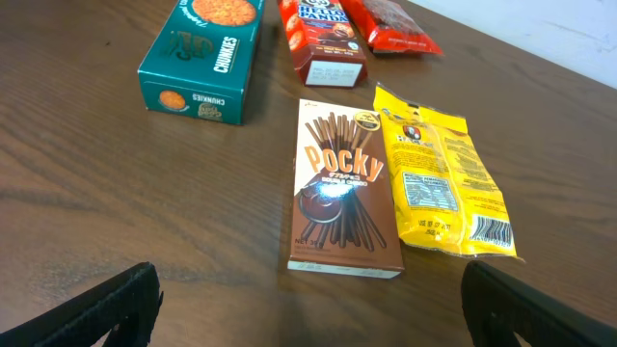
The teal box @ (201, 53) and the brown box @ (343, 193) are 16.1 cm apart.
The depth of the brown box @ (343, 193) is 22.8 cm.
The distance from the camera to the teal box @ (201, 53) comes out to 25.4 cm.
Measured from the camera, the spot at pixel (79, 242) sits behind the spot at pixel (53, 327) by 12.9 cm.
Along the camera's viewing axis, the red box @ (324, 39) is 31.0 cm out.
